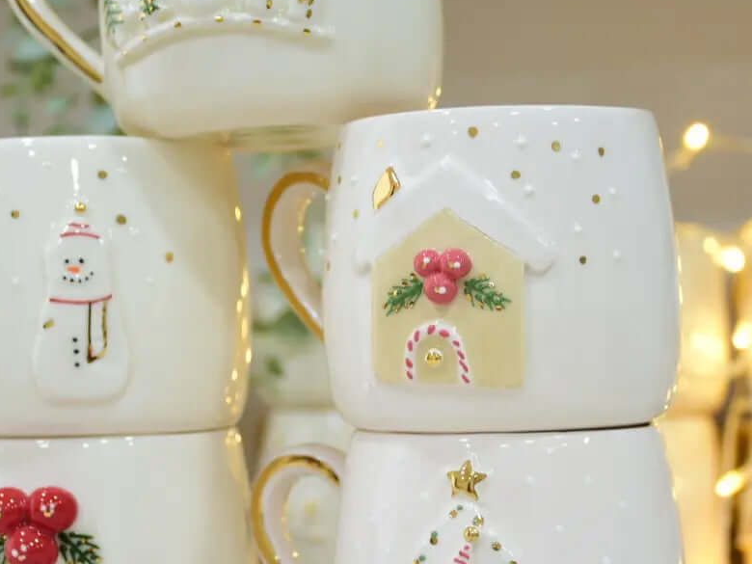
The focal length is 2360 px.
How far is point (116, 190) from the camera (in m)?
0.650
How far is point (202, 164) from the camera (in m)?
0.670
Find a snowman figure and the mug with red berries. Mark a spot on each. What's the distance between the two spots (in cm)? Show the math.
Snowman figure: at (80, 322), depth ≈ 64.1 cm
Mug with red berries: at (491, 269), depth ≈ 59.9 cm
Difference in the image plane ≈ 11.0 cm
Depth difference = 64.1 - 59.9 = 4.2 cm
Distance = √(difference in the image plane² + depth difference²) = √(11.0² + 4.2²) = 11.8 cm
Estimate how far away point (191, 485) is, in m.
0.664
